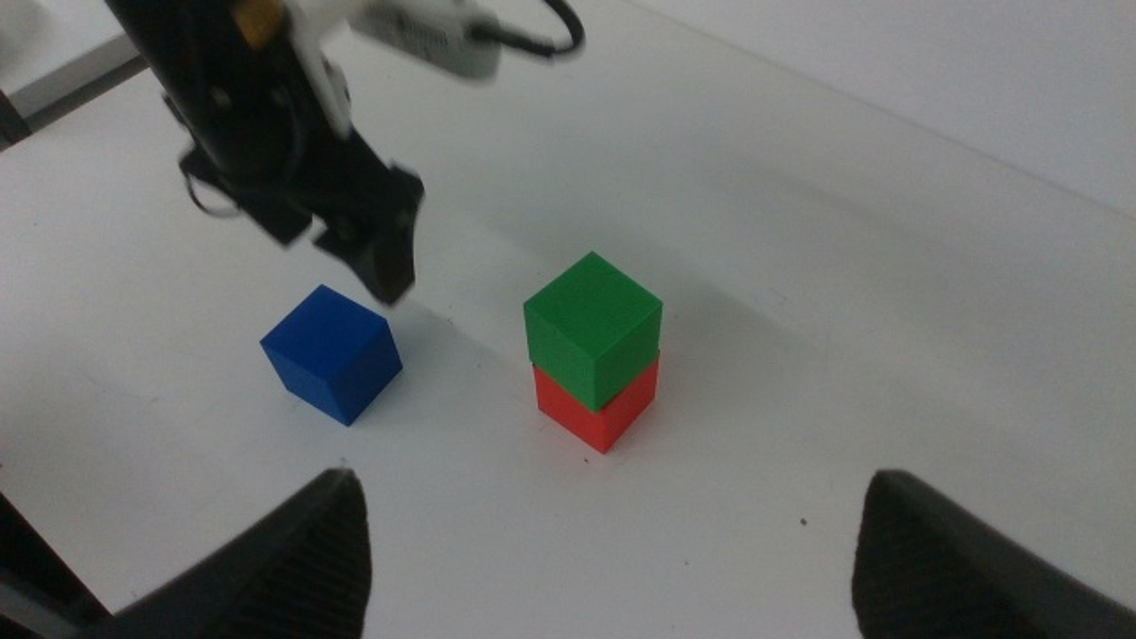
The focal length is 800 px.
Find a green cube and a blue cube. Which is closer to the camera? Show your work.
Green cube: pixel (593, 313), depth: about 38.9 cm
Blue cube: pixel (329, 345), depth: about 44.3 cm
Compare the depths: 38.9 < 44.3
Answer: green cube
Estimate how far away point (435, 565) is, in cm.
41.7
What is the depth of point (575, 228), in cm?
56.3
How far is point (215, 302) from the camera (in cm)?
52.5
